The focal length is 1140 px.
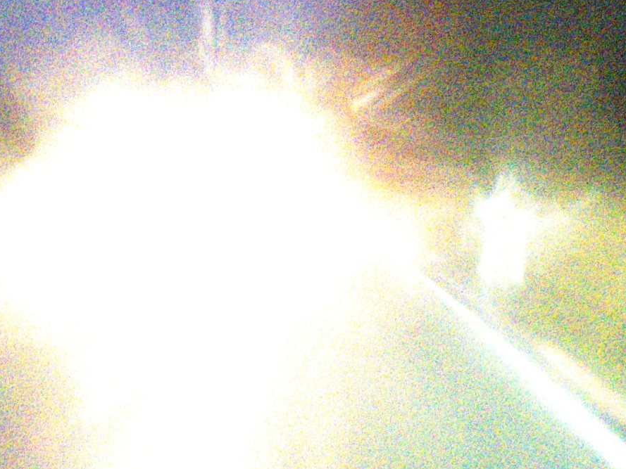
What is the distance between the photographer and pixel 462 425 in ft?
23.9

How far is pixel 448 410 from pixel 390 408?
44cm

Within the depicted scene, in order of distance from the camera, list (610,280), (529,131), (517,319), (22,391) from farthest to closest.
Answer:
(529,131) → (610,280) → (517,319) → (22,391)

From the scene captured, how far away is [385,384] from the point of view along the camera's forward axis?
8562 millimetres

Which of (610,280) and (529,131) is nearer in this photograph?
(610,280)

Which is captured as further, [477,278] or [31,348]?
[477,278]

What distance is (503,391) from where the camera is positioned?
8.60 meters

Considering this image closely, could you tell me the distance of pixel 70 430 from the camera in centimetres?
701

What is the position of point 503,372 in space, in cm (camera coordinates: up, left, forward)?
(-108, -157, 939)

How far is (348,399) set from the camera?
25.5ft

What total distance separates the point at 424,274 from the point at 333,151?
5464mm

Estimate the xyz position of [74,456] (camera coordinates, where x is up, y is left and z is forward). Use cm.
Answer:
(-119, 134, 653)

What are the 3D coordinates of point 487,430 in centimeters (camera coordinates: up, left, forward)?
(-117, -109, 714)

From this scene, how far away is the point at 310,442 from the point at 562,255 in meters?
11.5

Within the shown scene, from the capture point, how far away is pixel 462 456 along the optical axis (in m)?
6.39

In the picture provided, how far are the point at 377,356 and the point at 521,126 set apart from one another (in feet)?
90.1

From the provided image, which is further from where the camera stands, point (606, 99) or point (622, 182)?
point (606, 99)

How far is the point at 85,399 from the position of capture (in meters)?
8.33

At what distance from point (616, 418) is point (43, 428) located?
3.57m

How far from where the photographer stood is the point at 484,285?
15.0 m

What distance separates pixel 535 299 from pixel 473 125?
32.7 m

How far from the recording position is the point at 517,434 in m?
7.22

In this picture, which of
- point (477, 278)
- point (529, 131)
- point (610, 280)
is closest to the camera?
point (610, 280)
